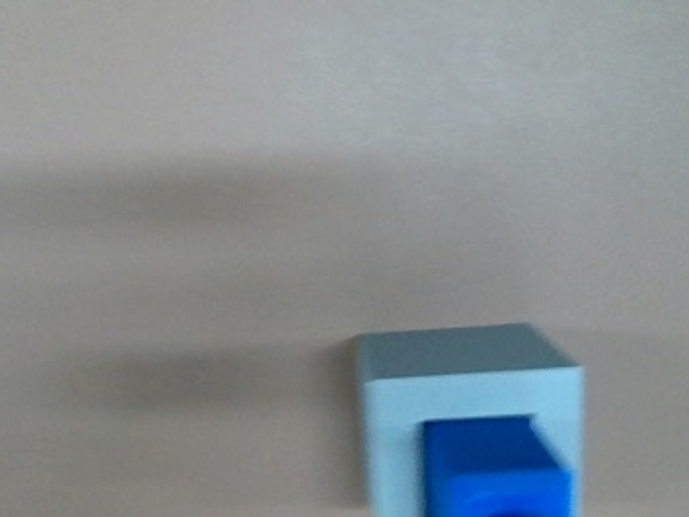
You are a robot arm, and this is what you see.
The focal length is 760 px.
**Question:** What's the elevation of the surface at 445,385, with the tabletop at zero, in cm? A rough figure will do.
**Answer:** It's 7 cm up.

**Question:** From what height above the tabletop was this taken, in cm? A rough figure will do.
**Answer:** The camera is at 40 cm.

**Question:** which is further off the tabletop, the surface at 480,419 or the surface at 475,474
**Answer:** The surface at 475,474 is higher.

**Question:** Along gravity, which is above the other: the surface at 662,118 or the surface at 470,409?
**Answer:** It's the surface at 470,409.

